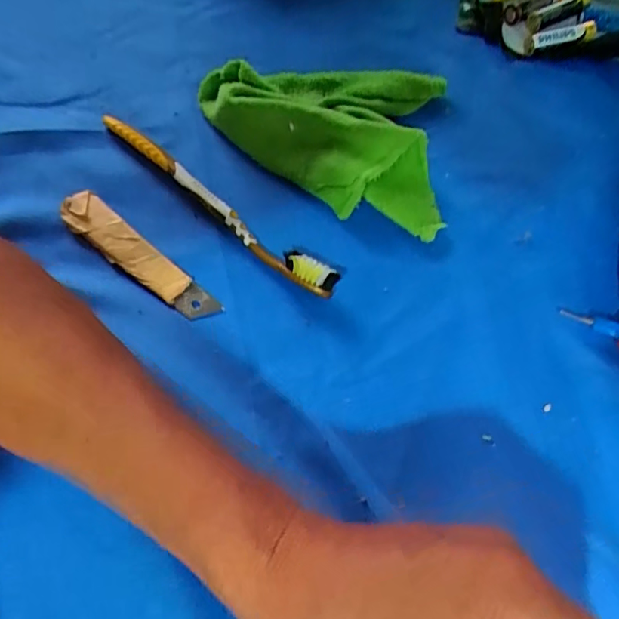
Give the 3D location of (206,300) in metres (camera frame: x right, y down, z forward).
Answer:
(-0.058, -0.005, 0.294)

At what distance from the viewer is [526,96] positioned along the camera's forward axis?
354 millimetres

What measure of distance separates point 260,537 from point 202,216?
0.619 ft

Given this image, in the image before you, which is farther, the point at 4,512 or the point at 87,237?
the point at 87,237

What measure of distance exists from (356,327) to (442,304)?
0.166 feet

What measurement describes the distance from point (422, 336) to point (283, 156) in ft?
0.443

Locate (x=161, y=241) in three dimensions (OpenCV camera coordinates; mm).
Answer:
(-87, -40, 306)

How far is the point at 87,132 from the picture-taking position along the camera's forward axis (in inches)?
13.11

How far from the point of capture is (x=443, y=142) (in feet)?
1.124

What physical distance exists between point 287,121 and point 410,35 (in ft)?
0.451

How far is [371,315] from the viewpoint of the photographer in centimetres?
28.7

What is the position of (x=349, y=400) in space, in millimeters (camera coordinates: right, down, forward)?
(21, 48, 273)

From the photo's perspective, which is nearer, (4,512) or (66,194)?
(4,512)

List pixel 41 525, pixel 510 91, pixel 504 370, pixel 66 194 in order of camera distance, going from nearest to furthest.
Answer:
1. pixel 41 525
2. pixel 504 370
3. pixel 66 194
4. pixel 510 91

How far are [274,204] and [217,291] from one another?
2.58 inches

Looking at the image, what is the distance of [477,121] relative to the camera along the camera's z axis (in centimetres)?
34.5

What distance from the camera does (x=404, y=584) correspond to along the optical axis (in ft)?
0.549

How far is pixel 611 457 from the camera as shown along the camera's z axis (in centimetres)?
26.6

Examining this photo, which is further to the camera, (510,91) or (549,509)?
(510,91)

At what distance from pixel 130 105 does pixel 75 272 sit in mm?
128

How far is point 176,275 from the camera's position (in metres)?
0.296

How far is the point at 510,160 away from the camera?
33.2cm

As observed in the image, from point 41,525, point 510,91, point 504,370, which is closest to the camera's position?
point 41,525
